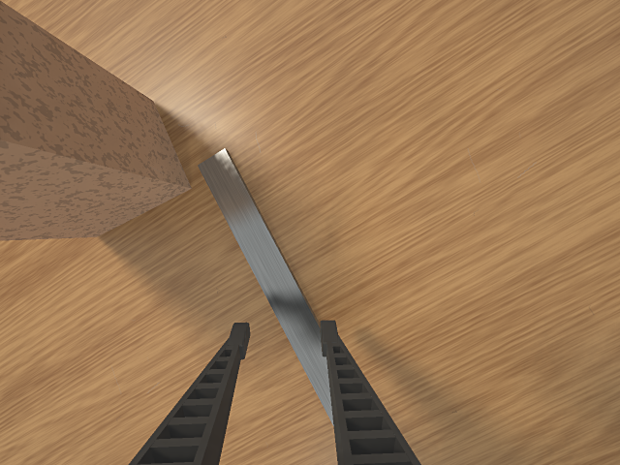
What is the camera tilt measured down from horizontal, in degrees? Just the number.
82
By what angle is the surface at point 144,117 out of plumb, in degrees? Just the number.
0
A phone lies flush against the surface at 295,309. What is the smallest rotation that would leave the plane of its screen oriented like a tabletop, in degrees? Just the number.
0
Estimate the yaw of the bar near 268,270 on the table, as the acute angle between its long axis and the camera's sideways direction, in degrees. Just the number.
62
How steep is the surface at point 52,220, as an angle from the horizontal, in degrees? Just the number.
90
